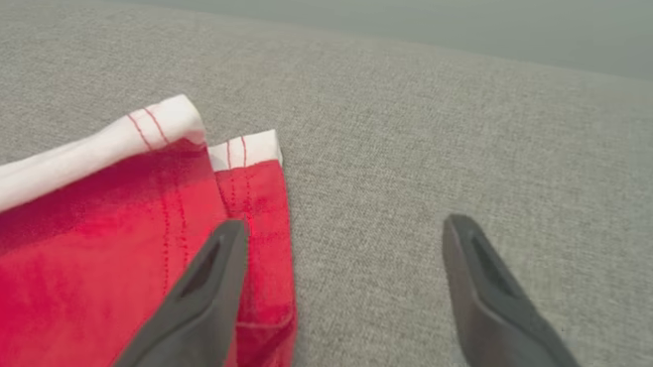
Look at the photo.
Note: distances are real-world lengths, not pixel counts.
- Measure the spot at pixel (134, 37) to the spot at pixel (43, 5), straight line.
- Somewhere around 8.8 centimetres.
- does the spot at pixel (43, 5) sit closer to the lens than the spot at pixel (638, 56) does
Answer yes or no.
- yes
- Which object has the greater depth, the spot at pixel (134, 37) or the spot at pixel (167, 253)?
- I'd go with the spot at pixel (134, 37).
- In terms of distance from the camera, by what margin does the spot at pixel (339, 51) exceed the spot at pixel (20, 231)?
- 7.0 centimetres.
